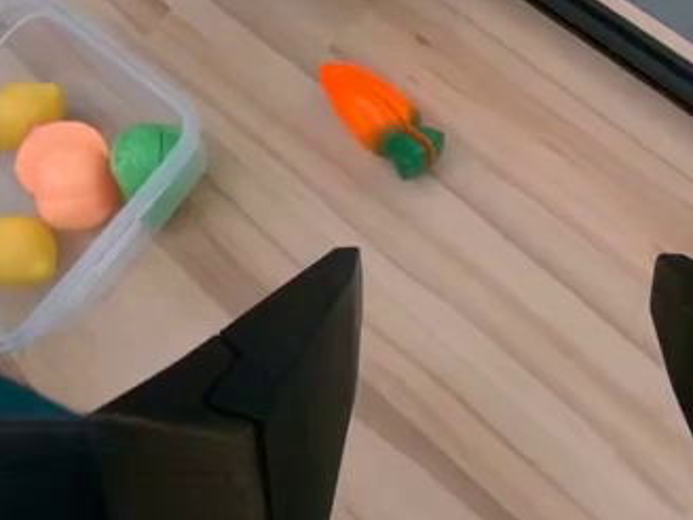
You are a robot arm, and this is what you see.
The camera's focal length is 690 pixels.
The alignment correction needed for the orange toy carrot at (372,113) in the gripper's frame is 4.7 cm to the left and 5.9 cm down.
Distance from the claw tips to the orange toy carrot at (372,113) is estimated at 30.8 cm.
